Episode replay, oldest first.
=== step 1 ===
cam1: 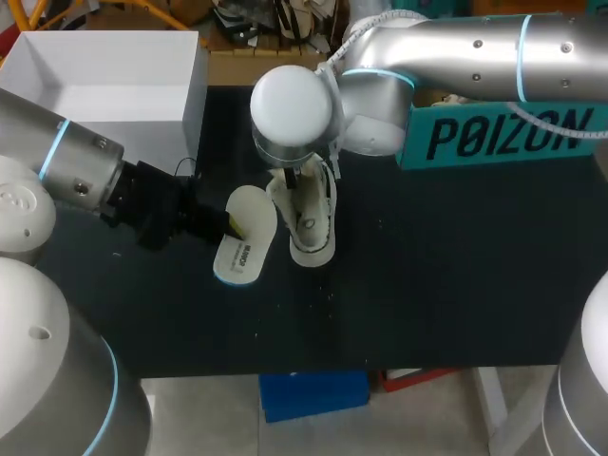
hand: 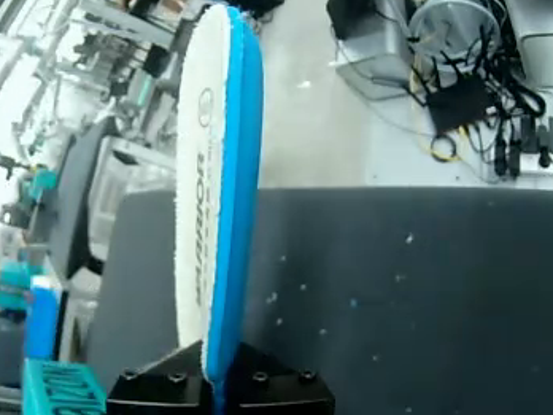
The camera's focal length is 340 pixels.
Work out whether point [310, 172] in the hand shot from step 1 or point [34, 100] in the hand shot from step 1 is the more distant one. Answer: point [34, 100] in the hand shot from step 1
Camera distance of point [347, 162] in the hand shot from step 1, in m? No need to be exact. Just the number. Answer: 1.2
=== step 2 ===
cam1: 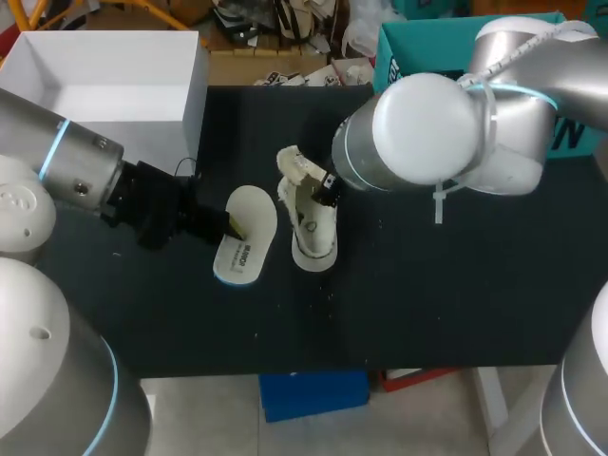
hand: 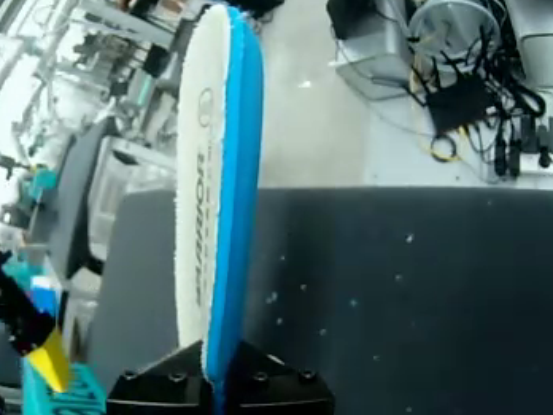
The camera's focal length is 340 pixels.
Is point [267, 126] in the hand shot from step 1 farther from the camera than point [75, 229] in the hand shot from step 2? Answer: yes
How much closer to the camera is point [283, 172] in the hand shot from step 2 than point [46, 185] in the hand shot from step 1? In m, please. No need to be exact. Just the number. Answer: 0.7
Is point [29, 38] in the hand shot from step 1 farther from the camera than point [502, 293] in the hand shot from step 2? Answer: yes
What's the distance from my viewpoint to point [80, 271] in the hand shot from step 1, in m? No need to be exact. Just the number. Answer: 1.2
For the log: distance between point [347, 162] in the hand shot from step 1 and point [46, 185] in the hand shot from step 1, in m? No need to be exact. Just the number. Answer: 2.2
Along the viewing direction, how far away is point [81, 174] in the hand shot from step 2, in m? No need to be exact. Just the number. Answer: 1.3
